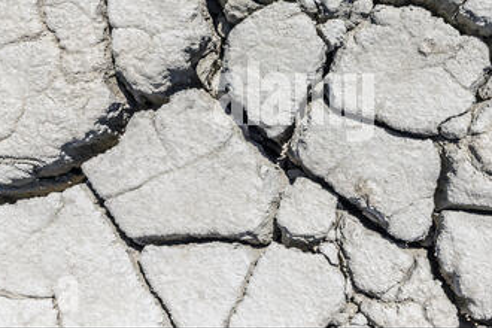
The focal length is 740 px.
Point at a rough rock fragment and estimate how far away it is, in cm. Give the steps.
Position in the image: (187, 176)
Endpoints: (85, 163), (279, 193)
Size in pixels = sqrt((279 - 85)^2 + (193 - 163)^2) = 196 px
True size: about 14.5 cm
Depth = focal length * true size / size in pixels = 740 * 14.5 / 196 = 54.7 cm
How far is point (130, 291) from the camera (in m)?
0.55
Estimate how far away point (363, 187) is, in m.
0.53
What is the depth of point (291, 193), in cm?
54.2
